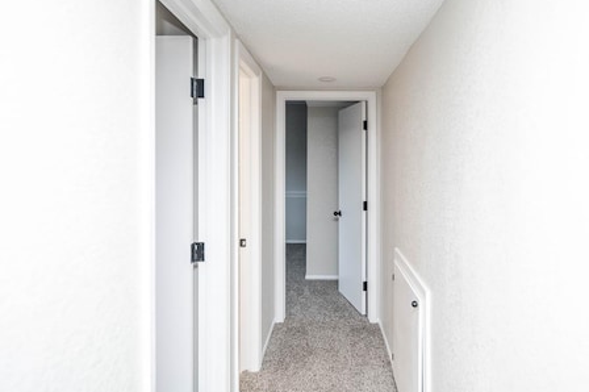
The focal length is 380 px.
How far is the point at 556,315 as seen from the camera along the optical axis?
0.79 metres

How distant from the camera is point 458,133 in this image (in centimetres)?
140

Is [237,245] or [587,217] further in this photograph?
[237,245]

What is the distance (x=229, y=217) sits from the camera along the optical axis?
78.8 inches

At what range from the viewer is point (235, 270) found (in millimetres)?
2179

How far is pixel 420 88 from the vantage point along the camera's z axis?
200 centimetres

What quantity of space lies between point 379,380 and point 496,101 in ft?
7.55

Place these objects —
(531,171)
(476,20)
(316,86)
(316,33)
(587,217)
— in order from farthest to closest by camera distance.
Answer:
(316,86), (316,33), (476,20), (531,171), (587,217)

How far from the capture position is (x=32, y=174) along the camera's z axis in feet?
2.30

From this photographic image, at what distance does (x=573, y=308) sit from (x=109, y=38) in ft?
3.74

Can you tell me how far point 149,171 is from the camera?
1089mm

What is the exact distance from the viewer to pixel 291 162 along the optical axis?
23.7 feet

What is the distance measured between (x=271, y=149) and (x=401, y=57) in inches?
55.5

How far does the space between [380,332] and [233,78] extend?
2.56m

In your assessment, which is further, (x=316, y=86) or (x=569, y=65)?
(x=316, y=86)

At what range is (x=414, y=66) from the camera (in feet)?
6.94

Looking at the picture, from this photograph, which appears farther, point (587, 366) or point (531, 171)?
point (531, 171)

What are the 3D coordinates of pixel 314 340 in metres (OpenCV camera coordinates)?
(0.19, 1.21, 3.37)

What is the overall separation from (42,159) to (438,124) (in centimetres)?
146

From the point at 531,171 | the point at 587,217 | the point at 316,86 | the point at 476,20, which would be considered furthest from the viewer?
the point at 316,86

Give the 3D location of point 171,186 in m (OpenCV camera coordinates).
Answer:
(-0.58, -0.06, 1.92)

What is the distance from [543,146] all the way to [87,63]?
1004 mm

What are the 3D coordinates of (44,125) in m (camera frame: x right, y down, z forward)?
(-0.43, -0.13, 0.72)
